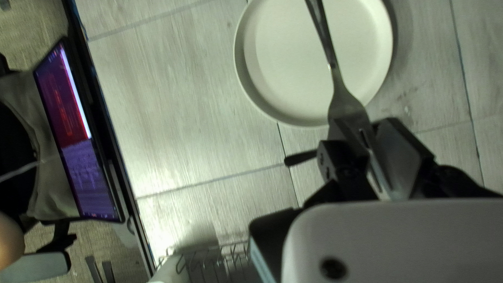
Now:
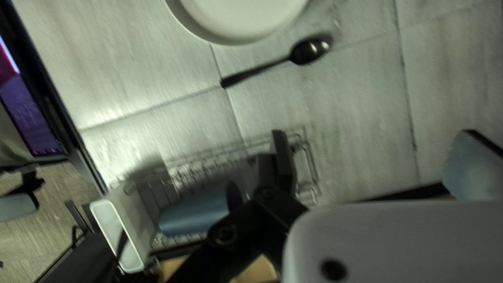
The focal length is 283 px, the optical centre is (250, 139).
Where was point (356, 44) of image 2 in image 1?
[428, 132]
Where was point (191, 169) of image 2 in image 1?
[245, 250]
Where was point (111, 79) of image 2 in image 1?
[176, 150]
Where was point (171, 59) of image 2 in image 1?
[238, 134]
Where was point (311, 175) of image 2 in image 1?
hidden
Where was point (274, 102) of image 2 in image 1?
hidden
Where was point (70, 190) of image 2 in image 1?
[93, 244]
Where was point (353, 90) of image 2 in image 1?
hidden
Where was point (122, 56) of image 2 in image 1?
[190, 129]
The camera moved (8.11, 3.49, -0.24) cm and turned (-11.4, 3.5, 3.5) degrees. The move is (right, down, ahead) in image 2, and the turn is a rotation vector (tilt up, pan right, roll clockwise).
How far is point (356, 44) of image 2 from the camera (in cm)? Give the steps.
In image 1: (428, 132)
Lens distortion: small
With the camera's turn undone = (428, 132) rotated by (11.4, -3.5, -3.5) degrees = (407, 66)
Shift in x = 407 − 356 = 51 px
Pixels from centre = 407 − 250 = 157 px
Depth = (focal length × move right − pixels from centre × move ahead) / shift = (283 × 8.11 − 157 × (-0.24)) / 51 = (2295.13 − (-37.68)) / 51 = 2332.81 / 51 = 45.7 cm
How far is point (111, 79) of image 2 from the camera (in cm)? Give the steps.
In image 1: (176, 150)
Lens distortion: small
With the camera's turn undone = (176, 150) rotated by (11.4, -3.5, -3.5) degrees = (155, 98)
Shift in x = 155 − 111 = 44 px
Pixels from centre = 155 − 250 = -95 px
Depth = (focal length × move right − pixels from centre × move ahead) / shift = (283 × 8.11 − (-95) × (-0.24)) / 44 = (2295.13 − 22.8) / 44 = 2272.33 / 44 = 51.6 cm
